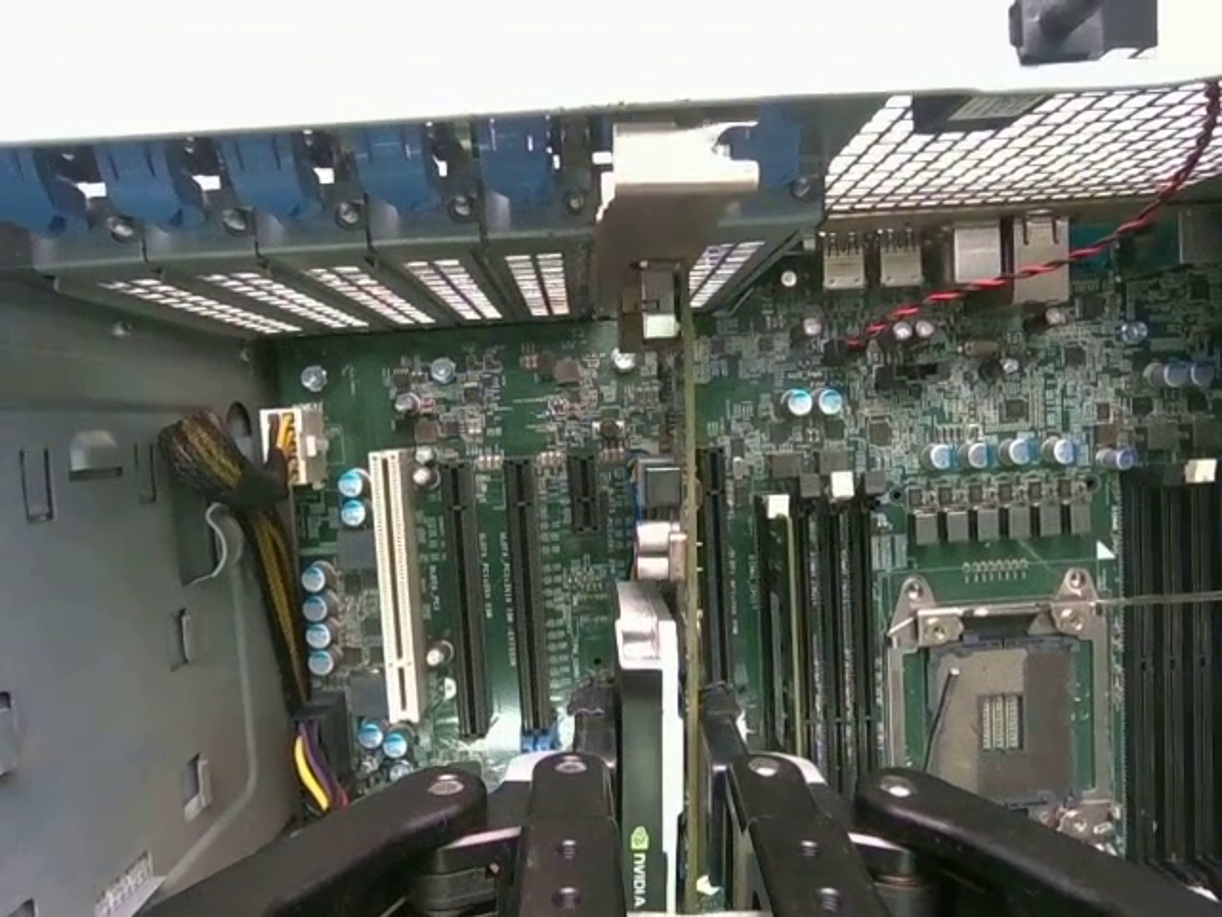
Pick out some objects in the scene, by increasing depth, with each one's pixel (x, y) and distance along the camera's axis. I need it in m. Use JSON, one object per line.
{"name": "blue plastic clip", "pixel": [149, 182], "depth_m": 0.120}
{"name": "blue plastic clip", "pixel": [273, 174], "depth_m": 0.121}
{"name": "blue plastic clip", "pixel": [396, 167], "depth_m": 0.121}
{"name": "blue plastic clip", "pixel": [514, 155], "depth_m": 0.121}
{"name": "blue plastic clip", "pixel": [776, 140], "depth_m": 0.122}
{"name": "black RAM slot", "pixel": [781, 547], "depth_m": 0.224}
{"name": "white PCI slot", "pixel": [390, 470], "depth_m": 0.231}
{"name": "black RAM slot", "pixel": [583, 482], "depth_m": 0.235}
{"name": "black RAM slot", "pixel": [520, 474], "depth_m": 0.239}
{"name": "blue plastic clip", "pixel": [539, 740], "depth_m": 0.242}
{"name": "black RAM slot", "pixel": [463, 560], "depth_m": 0.244}
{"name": "black RAM slot", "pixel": [715, 585], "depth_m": 0.246}
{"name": "black RAM slot", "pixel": [829, 581], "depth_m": 0.246}
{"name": "black RAM slot", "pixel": [865, 648], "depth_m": 0.247}
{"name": "green computer motherboard", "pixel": [888, 533], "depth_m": 0.249}
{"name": "black RAM slot", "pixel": [1173, 746], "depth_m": 0.253}

